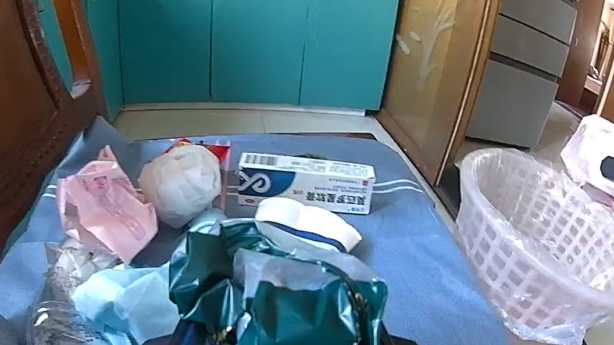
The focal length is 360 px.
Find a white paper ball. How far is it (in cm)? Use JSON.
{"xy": [179, 186], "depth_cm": 28.1}
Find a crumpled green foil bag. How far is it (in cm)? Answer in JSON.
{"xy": [304, 327], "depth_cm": 8.2}
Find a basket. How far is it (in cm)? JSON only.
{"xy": [543, 252], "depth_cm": 25.1}
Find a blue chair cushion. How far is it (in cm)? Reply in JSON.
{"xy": [415, 265], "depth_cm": 30.3}
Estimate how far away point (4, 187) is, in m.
0.214
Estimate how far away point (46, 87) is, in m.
0.284
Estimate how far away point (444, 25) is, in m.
1.095
